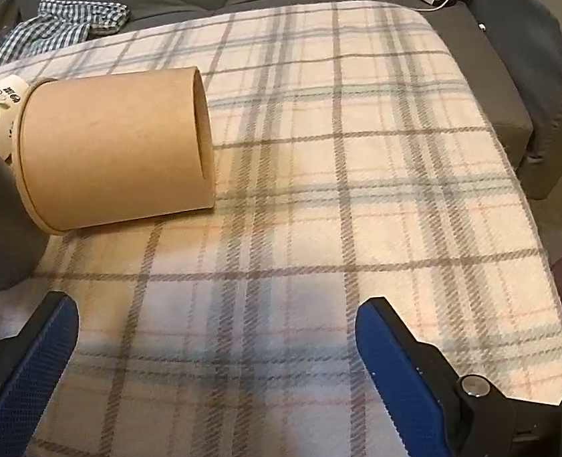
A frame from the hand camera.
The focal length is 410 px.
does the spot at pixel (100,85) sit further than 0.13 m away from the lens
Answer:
Yes.
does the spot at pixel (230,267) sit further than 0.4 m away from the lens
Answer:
No.
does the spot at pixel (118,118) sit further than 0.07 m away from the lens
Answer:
Yes.
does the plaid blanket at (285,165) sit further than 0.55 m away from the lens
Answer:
No.
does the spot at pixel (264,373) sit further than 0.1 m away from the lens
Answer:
Yes.
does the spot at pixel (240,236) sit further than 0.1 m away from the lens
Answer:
Yes.
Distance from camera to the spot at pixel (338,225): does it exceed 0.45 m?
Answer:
No.
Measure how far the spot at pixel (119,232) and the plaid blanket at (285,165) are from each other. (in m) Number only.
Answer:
0.102
